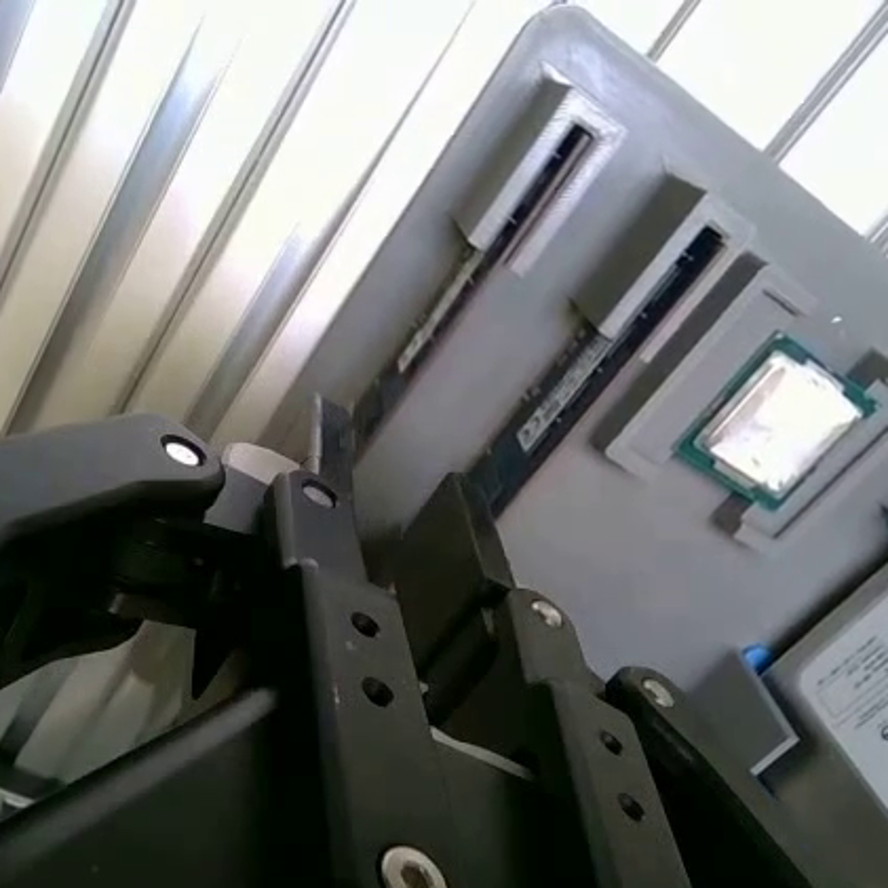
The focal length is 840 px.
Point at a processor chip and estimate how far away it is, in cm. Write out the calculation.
Pixel: (785, 410)
Endpoints: (718, 480), (828, 370)
Apparent size = sqrt((828 - 718)**2 + (480 - 370)**2) = 156 px
True size ~ 3.6 cm
Distance = focal length * true size / apparent size = 840 * 3.6 / 156 = 19.4 cm
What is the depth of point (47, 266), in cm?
20.0
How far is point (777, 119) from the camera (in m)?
0.188
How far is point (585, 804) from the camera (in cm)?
8.1
